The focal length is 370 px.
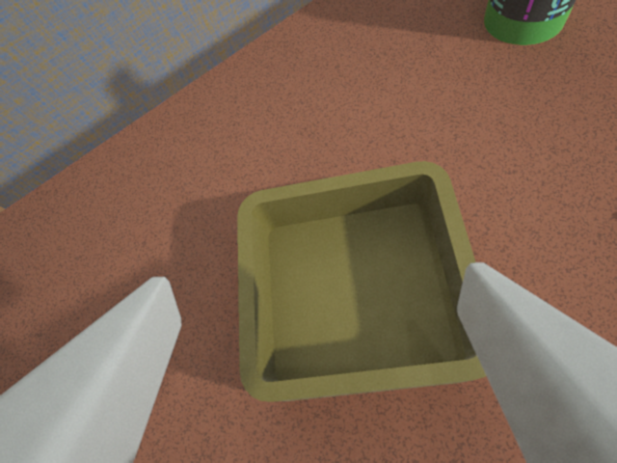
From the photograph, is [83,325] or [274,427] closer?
[274,427]

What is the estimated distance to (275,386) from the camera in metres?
0.139

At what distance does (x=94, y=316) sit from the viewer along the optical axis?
0.200 meters

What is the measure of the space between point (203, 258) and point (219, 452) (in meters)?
0.093

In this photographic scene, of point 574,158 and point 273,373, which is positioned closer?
point 273,373

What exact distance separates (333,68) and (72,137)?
49.9 cm

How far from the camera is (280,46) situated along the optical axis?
0.852ft

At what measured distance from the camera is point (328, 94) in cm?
23.4

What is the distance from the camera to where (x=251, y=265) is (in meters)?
0.161

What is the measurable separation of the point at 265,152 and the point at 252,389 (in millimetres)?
137

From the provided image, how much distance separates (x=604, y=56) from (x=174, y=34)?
537mm

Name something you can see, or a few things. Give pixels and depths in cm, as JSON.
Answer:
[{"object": "tray", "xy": [353, 285], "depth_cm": 17.7}]

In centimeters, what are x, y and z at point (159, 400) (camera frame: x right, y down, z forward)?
(-7.1, 8.1, 17.6)

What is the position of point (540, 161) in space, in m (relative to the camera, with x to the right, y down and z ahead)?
(0.119, -0.036, 0.189)

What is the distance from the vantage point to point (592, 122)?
192 millimetres

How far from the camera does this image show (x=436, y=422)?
151mm

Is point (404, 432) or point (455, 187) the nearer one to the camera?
point (404, 432)

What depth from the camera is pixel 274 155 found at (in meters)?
0.222
